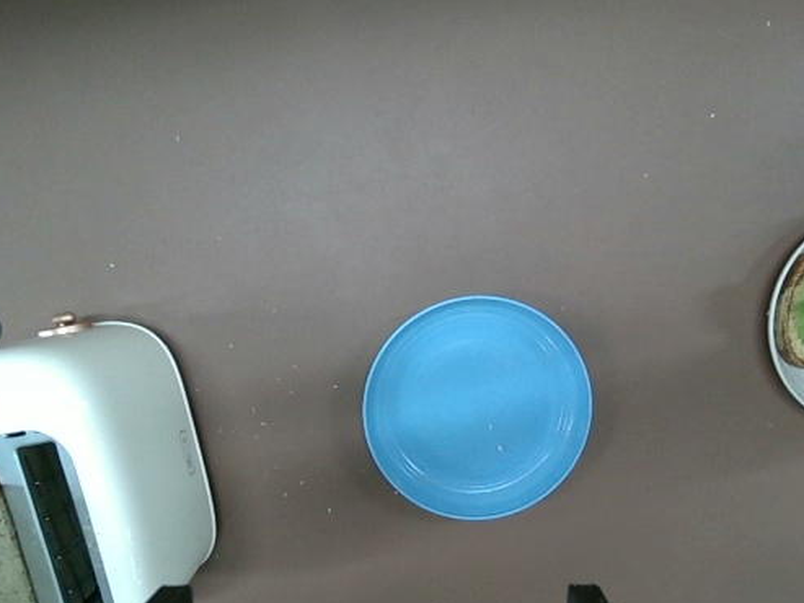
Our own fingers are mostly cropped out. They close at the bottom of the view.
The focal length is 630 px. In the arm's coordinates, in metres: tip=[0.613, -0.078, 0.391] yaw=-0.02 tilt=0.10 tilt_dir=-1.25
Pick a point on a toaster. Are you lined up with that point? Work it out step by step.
Toaster: at (79, 418)
Going straight down, the gripper lands at: (395, 350)
Gap right in the picture ≈ -0.198 m
Gap up in the picture ≈ -0.013 m
Picture right, in the arm's axes = (cos(yaw), sin(yaw)) = (cos(-0.02), sin(-0.02)) = (1.000, -0.020)
Picture up, in the arm's axes = (-sin(yaw), cos(yaw)) = (0.020, 1.000)
Move = gap right × picture right + gap up × picture up = -0.198 × (1.000, -0.020) + (-0.013) × (0.020, 1.000) = (-0.198, -0.009) m
Target = tip + move = (0.613, -0.078) + (-0.198, -0.009) = (0.415, -0.087) m
Distance to move = √((-0.198)² + (-0.009)²) = 0.198 m
Lined up (within 0.02 m)? 0.198 ≥ 0.02, so no
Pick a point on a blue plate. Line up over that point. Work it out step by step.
Blue plate: at (477, 400)
Going straight down, the gripper lands at: (395, 350)
Gap right in the picture ≈ 0.071 m
Gap up in the picture ≈ -0.048 m
Picture right, in the arm's axes = (cos(yaw), sin(yaw)) = (cos(-0.02), sin(-0.02)) = (1.000, -0.020)
Picture up, in the arm's axes = (-sin(yaw), cos(yaw)) = (0.020, 1.000)
Move = gap right × picture right + gap up × picture up = 0.071 × (1.000, -0.020) + (-0.048) × (0.020, 1.000) = (0.070, -0.049) m
Target = tip + move = (0.613, -0.078) + (0.070, -0.049) = (0.683, -0.127) m
Distance to move = √(0.070² + (-0.049)²) = 0.085 m
Lined up before moving (within 0.02 m)? 0.085 ≥ 0.02, so no
